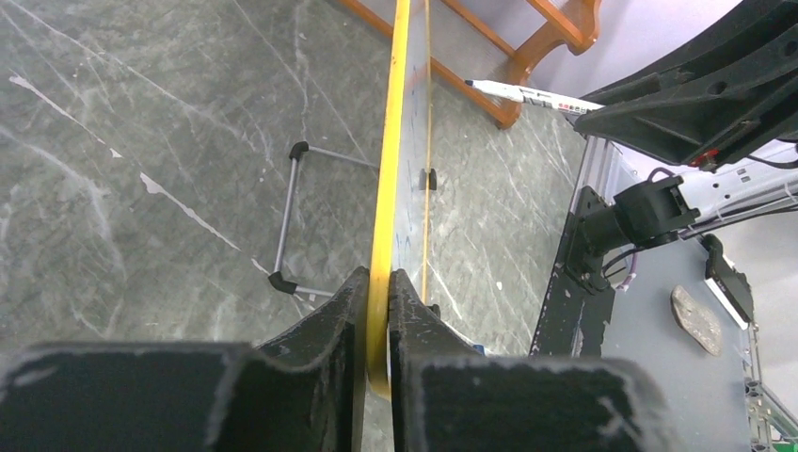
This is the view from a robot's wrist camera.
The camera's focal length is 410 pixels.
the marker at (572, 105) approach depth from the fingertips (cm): 16
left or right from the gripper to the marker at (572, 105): right
